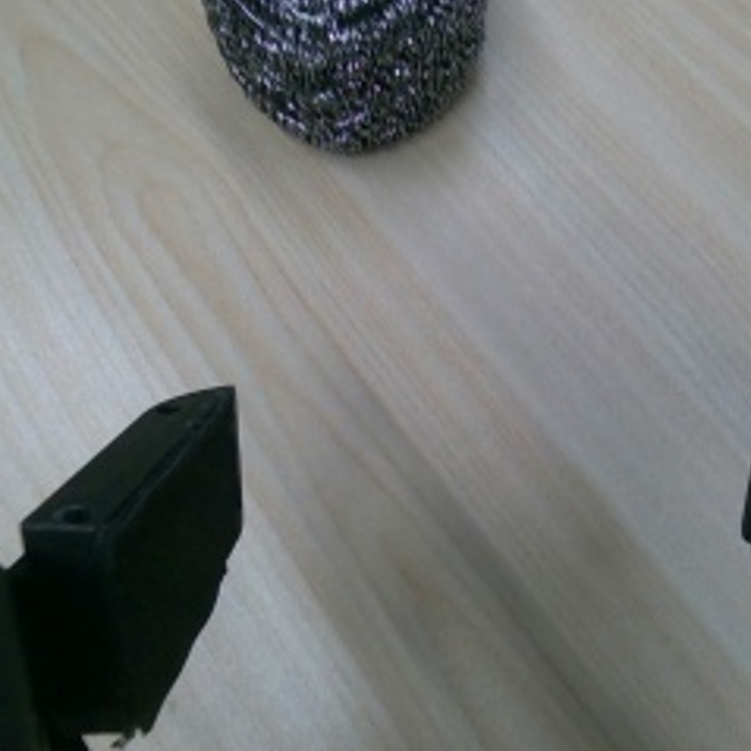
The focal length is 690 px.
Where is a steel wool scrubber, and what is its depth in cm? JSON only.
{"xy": [344, 58], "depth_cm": 12.4}
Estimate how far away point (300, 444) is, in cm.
14.1
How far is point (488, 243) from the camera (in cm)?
14.9
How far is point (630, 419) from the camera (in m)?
0.139
